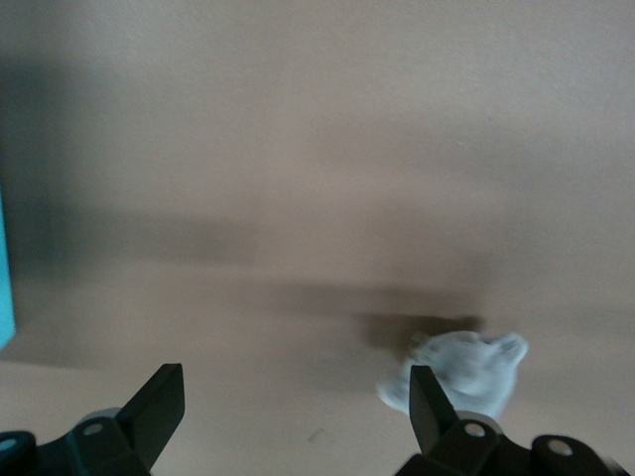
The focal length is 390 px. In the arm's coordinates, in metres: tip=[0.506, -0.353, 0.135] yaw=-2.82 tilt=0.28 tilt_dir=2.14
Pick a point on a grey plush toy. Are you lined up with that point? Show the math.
Grey plush toy: pixel (479, 356)
Going straight down, the gripper lands at: (293, 259)
Gap right in the image ≈ 0.142 m
Gap up in the image ≈ -0.075 m
Image right, in the arm's axes = (cos(yaw), sin(yaw)) = (cos(-2.82), sin(-2.82)) = (-0.949, -0.316)
Image up, in the arm's axes = (-sin(yaw), cos(yaw)) = (0.316, -0.949)
Move = gap right × image right + gap up × image up = 0.142 × (-0.949, -0.316) + (-0.075) × (0.316, -0.949) = (-0.158, 0.026) m
Goal = tip + move = (0.506, -0.353) + (-0.158, 0.026) = (0.348, -0.327) m
Distance to move = √((-0.158)² + 0.026²) = 0.160 m
Lined up (within 0.02 m)? 0.160 ≥ 0.02, so no
